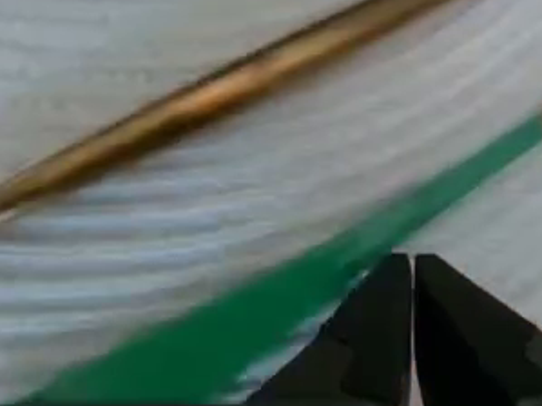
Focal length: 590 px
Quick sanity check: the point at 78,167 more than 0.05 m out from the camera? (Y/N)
Y
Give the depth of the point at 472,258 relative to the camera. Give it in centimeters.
Roughly 11.4 cm.
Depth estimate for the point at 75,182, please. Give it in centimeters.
It's 10.7 cm away.
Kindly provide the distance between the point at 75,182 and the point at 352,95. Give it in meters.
I get 0.052 m.
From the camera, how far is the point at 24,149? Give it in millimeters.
Roughly 108 mm.
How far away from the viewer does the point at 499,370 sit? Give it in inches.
The depth is 2.4 in.
